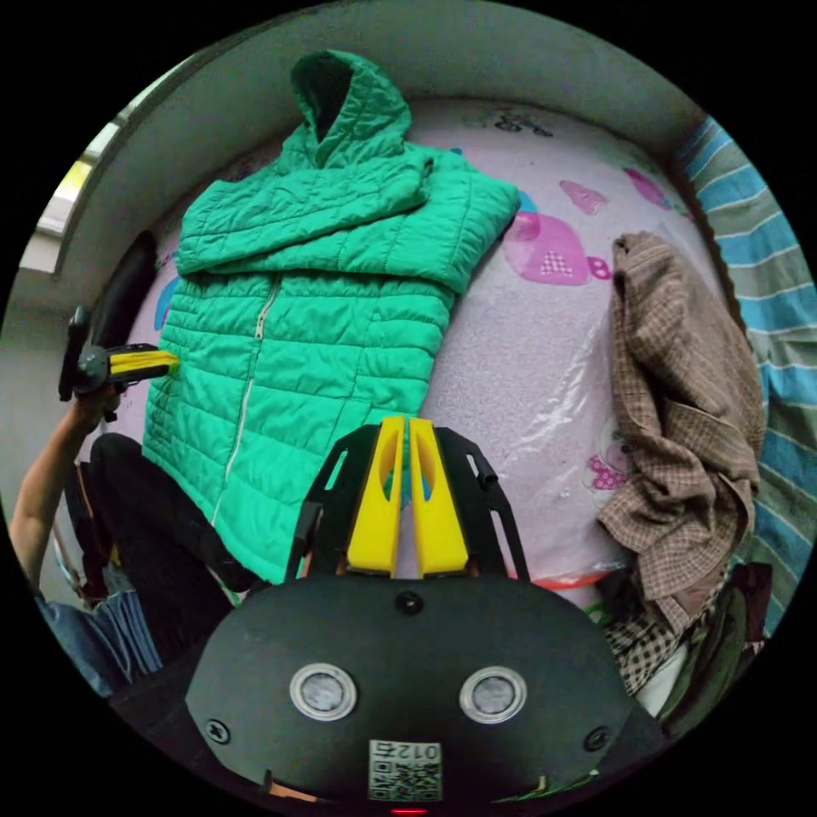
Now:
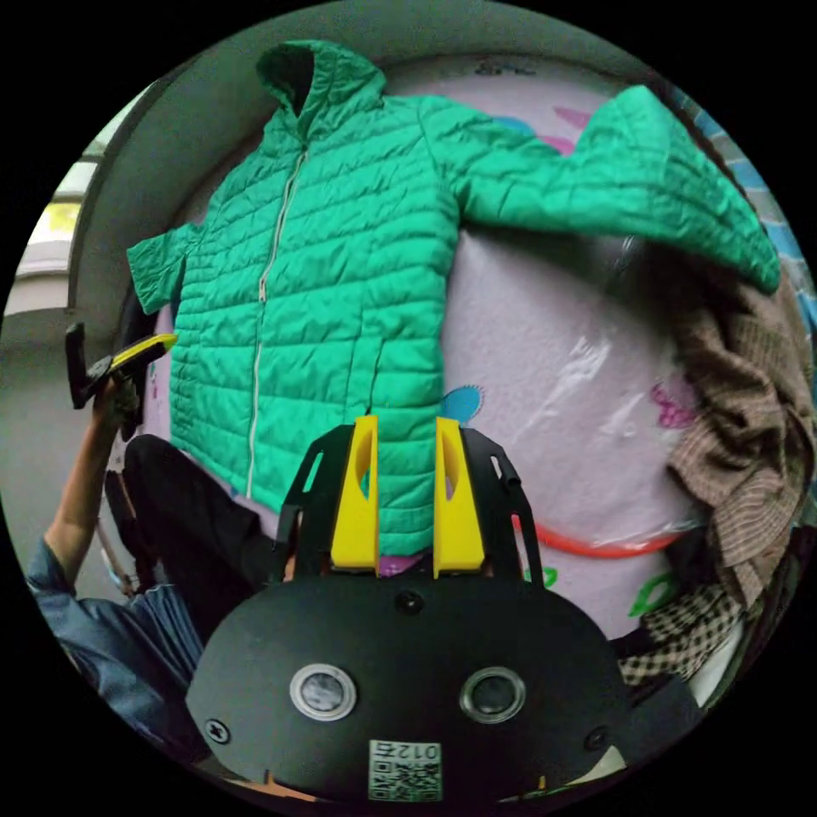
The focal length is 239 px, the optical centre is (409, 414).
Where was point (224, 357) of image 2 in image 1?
[212, 383]
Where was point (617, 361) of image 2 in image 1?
[564, 435]
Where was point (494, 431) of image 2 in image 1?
hidden
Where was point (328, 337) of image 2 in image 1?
[320, 393]
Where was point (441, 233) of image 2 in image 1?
[435, 318]
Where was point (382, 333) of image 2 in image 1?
[372, 398]
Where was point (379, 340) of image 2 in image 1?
[368, 404]
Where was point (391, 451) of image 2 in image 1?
hidden
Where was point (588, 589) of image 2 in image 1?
hidden
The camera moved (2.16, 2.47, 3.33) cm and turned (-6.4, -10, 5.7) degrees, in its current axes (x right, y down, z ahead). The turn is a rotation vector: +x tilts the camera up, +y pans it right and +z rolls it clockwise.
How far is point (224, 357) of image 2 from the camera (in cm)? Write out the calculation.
In image 1: (212, 383)
Lens distortion: too large to triangulate
Estimated depth ≈ 23.2 cm
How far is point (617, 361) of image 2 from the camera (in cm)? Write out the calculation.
In image 1: (564, 435)
Lens distortion: too large to triangulate
Estimated depth ≈ 14.0 cm
